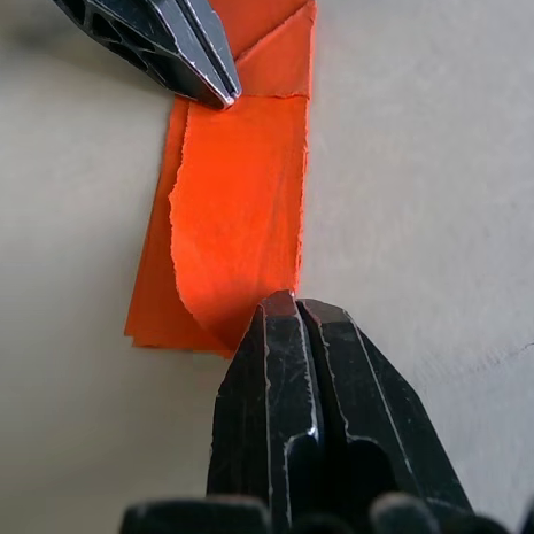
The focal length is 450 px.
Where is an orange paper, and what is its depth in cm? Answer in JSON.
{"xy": [224, 235], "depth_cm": 11.7}
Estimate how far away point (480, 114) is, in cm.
12.9
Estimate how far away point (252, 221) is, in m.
0.119
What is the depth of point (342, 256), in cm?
11.5
